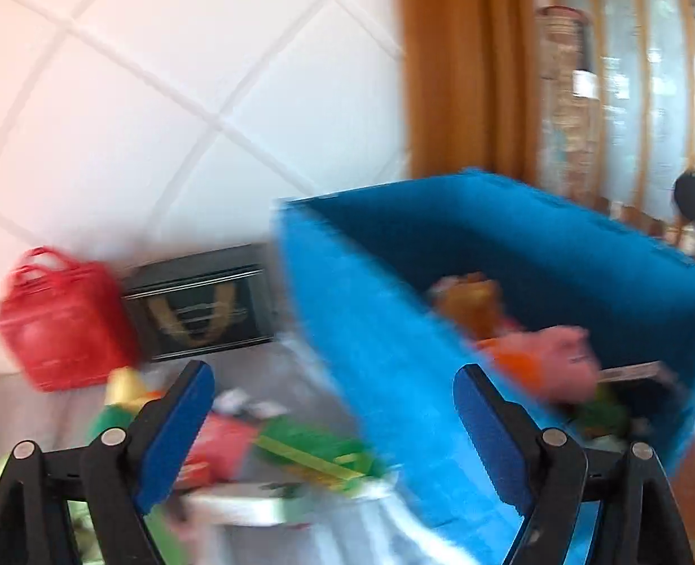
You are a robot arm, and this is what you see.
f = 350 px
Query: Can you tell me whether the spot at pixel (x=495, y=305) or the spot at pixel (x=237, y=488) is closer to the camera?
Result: Measured from the camera, the closer of the spot at pixel (x=495, y=305) and the spot at pixel (x=237, y=488) is the spot at pixel (x=237, y=488).
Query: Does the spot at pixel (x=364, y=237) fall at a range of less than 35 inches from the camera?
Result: yep
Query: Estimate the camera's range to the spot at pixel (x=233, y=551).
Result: As far as I can tell, the spot at pixel (x=233, y=551) is 12.7 inches from the camera.
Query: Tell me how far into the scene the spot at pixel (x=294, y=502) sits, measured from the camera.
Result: From where the picture was taken, the spot at pixel (x=294, y=502) is about 13.2 inches away.
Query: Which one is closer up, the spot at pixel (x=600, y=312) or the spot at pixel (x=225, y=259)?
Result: Measured from the camera, the closer of the spot at pixel (x=600, y=312) and the spot at pixel (x=225, y=259) is the spot at pixel (x=600, y=312).
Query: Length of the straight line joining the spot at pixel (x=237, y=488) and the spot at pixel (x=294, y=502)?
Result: The 3D distance between the spot at pixel (x=237, y=488) and the spot at pixel (x=294, y=502) comes to 3.1 inches.
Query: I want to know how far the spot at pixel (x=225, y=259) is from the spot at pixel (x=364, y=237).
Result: A string stretched from the spot at pixel (x=225, y=259) to the spot at pixel (x=364, y=237) would measure 10.6 inches.
